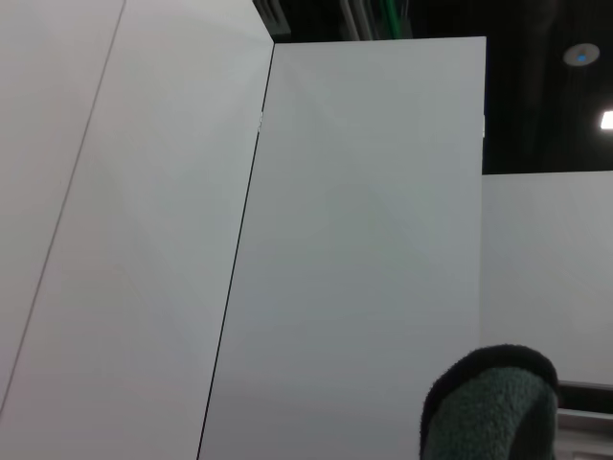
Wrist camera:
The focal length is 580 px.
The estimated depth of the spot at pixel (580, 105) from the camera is 421 cm.
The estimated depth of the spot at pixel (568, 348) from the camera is 135 cm.
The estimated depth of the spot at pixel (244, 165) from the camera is 100 cm.
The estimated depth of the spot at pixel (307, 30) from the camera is 307 cm.
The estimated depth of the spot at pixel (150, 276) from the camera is 74 cm.
